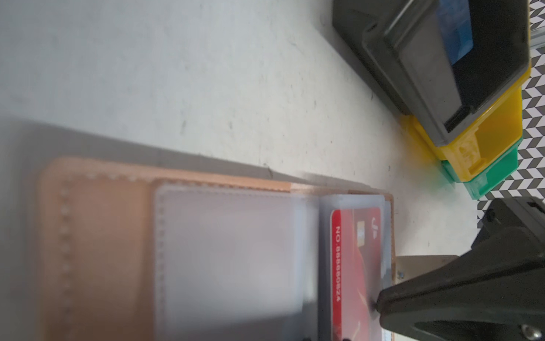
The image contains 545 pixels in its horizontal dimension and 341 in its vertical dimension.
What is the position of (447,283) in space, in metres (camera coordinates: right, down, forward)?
(0.084, 0.050, 0.103)

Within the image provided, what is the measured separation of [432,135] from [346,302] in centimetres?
12.4

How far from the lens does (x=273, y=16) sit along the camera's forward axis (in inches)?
3.72

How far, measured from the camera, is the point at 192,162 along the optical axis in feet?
0.23

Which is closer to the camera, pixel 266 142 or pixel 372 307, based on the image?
pixel 266 142

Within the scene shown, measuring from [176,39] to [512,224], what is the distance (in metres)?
0.17

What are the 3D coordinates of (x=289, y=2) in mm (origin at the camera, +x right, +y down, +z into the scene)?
(8, -59, 102)

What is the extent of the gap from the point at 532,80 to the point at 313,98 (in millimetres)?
877

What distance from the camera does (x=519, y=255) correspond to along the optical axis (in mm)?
95

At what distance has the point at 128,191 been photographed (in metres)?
0.06

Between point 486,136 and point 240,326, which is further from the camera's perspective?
point 486,136

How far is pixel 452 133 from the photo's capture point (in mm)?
161

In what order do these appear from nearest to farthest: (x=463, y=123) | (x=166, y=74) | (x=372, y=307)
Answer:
1. (x=166, y=74)
2. (x=372, y=307)
3. (x=463, y=123)

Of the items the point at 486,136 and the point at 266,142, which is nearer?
the point at 266,142

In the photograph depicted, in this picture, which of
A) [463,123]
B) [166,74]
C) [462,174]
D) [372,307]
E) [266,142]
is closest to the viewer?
[166,74]

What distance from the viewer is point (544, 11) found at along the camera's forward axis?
0.55 metres

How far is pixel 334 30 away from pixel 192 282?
0.12 m

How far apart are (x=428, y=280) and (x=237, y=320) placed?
3.71 inches

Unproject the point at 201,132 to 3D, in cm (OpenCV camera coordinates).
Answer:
(-1.8, -0.9, 7.1)

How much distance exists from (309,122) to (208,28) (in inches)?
1.85

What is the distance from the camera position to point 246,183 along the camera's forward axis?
81 mm

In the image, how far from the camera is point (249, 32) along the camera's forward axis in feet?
0.28

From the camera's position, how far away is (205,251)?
0.236 feet
